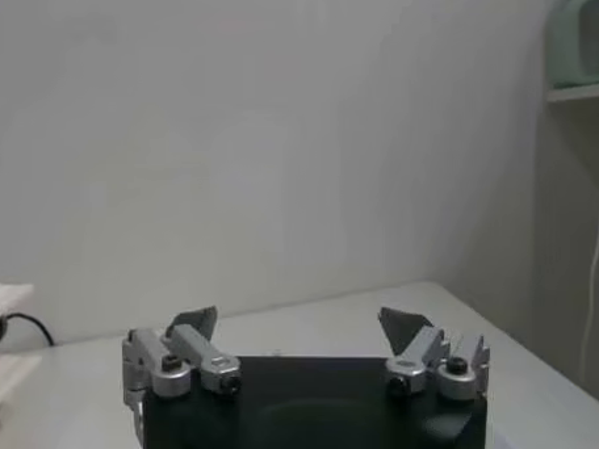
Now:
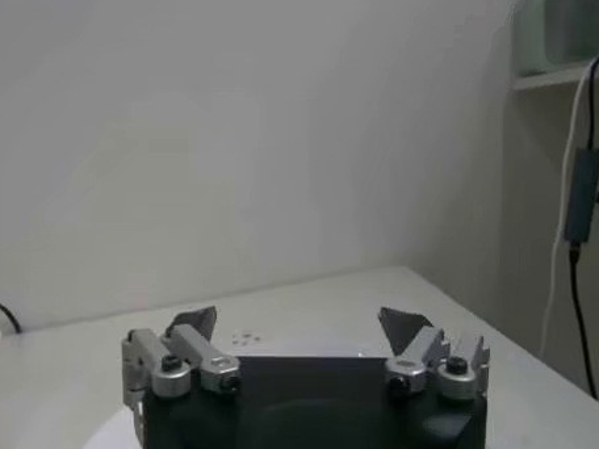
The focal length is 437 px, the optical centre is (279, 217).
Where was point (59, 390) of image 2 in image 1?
[93, 408]
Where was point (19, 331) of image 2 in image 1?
[52, 345]
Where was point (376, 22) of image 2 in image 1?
[404, 37]
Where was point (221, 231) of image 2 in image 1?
[249, 247]
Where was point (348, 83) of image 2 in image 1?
[376, 98]
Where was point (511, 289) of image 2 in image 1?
[545, 305]
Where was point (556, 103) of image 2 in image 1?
[594, 115]
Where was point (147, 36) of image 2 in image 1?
[177, 56]
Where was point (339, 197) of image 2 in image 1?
[367, 213]
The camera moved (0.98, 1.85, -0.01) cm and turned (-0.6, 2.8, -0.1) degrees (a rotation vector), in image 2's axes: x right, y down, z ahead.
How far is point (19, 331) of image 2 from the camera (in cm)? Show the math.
Match in image 1: (52, 345)
Lens distortion: small
Without the rotation = (52, 345) rotated by (0.6, -2.8, 0.1) degrees = (25, 343)
Shift in y = 343 − 331 = 12 px
Pixels from centre = 343 − 217 = 126 px
Depth = (focal length × move down − pixels from centre × move ahead) / shift = (437 × 1.85 − 126 × (-0.01)) / 12 = (808.45 − (-1.26)) / 12 = 809.71 / 12 = 67.5 cm
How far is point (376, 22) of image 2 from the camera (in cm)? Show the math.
Match in image 1: (404, 37)
Lens distortion: small
Without the rotation = (404, 37) rotated by (0.6, -2.8, 0.1) degrees = (382, 34)
Shift in y = 34 − 22 = 12 px
Pixels from centre = 34 − 217 = -183 px
Depth = (focal length × move down − pixels from centre × move ahead) / shift = (437 × 1.85 − (-183) × (-0.01)) / 12 = (808.45 − 1.83) / 12 = 806.62 / 12 = 67.2 cm
